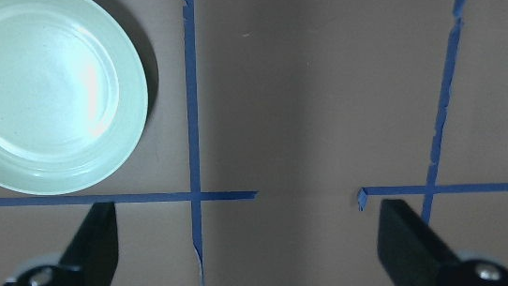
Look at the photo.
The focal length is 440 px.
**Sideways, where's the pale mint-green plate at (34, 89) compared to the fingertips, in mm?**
Probably 184 mm to the left.

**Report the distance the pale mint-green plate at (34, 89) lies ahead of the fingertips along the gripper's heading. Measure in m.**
The pale mint-green plate at (34, 89) is 0.245 m ahead.

